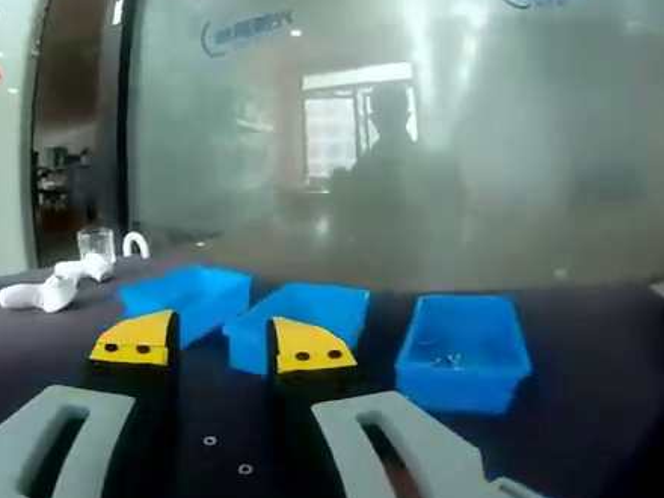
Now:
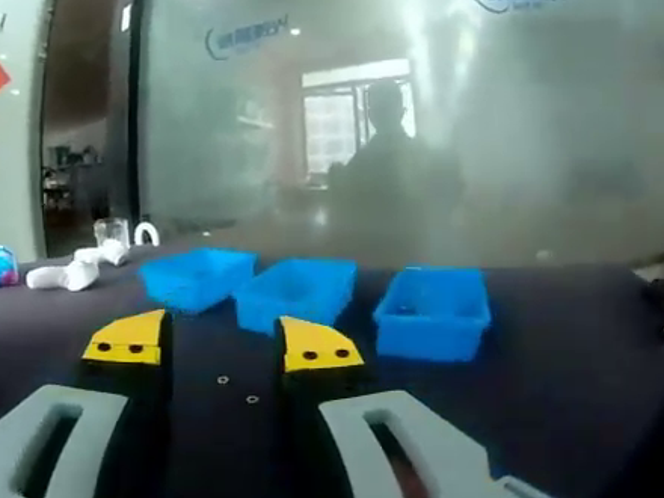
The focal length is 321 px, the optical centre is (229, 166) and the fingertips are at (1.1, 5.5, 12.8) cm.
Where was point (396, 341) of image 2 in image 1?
[419, 388]
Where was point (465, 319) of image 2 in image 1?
[500, 365]
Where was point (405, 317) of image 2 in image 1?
[435, 367]
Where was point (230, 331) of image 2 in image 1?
[222, 371]
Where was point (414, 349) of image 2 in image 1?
[440, 397]
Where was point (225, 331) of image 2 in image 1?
[215, 372]
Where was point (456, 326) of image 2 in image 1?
[491, 375]
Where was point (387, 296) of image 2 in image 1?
[408, 337]
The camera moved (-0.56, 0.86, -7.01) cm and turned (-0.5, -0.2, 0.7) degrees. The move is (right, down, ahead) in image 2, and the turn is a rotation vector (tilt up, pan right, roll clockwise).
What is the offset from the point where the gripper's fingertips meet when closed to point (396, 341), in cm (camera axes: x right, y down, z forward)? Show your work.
In image 1: (419, 388)
Lens distortion: too large to triangulate
Estimated depth: about 24.9 cm
Right of the camera: about 16.3 cm
Down from the camera: about 17.2 cm
Offset = (right, down, depth) - fingertips = (16.3, 17.2, 24.9) - (1.1, 5.5, 12.8) = (15.2, 11.7, 12.1) cm
Would the fingertips close on that exact spot? no
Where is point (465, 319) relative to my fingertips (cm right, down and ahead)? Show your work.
In image 1: (500, 365)
Lens distortion: too large to triangulate
Estimated depth: about 21.0 cm
Right of the camera: about 21.6 cm
Down from the camera: about 14.0 cm
Offset = (right, down, depth) - fingertips = (21.6, 14.0, 21.0) - (1.1, 5.5, 12.8) = (20.5, 8.5, 8.2) cm
Would the fingertips close on that exact spot? no
